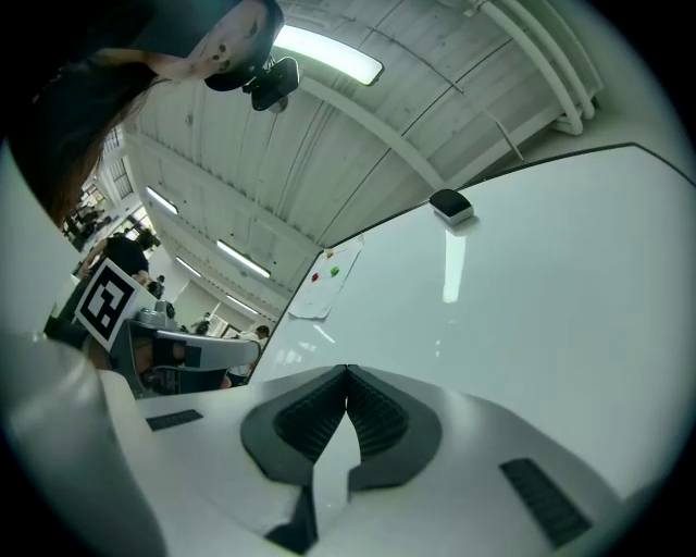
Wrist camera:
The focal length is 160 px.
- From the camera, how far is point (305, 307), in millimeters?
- 451 millimeters
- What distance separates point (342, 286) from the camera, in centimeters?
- 39.9 centimeters
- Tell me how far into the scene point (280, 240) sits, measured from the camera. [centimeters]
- 254.4 centimeters
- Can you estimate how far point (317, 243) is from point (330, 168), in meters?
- 1.110 meters
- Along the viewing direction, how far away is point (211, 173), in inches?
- 70.4 inches
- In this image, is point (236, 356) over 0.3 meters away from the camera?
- no
